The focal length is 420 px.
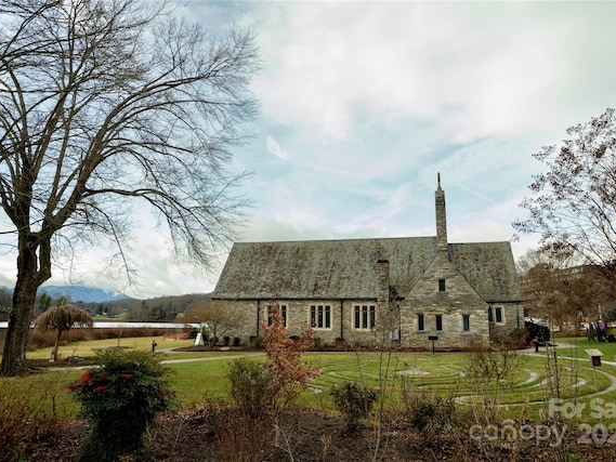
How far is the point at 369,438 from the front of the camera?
6836 mm

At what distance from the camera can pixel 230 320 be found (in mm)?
31164

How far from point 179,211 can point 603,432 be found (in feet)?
38.8

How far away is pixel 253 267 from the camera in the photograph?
33597 mm

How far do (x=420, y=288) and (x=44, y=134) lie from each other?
82.2 ft

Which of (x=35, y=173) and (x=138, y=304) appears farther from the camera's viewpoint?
(x=138, y=304)

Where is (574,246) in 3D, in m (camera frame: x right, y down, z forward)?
(4.63, 0.27, 7.17)

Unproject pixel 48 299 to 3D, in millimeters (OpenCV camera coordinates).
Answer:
(-29420, 7749, 47652)

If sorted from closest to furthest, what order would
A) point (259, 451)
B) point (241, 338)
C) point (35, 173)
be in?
1. point (259, 451)
2. point (35, 173)
3. point (241, 338)

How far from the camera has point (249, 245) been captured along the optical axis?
35.5 meters

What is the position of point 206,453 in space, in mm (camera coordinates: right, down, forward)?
(-1534, 3371, 6315)

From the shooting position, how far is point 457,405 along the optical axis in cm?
946

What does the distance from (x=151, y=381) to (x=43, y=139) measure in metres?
3.87

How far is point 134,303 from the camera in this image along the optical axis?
2681 inches

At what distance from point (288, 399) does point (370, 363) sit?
12.3 metres

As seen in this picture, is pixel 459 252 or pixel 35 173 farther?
pixel 459 252

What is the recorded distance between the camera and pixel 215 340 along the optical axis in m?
31.0

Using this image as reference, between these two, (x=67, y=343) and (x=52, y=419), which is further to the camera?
(x=67, y=343)

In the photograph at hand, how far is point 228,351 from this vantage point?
27.1 metres

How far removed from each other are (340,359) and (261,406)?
1403 centimetres

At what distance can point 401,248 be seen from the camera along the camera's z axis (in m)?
32.5

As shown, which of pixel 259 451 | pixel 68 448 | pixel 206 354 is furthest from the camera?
pixel 206 354

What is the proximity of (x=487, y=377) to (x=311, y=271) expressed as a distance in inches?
998
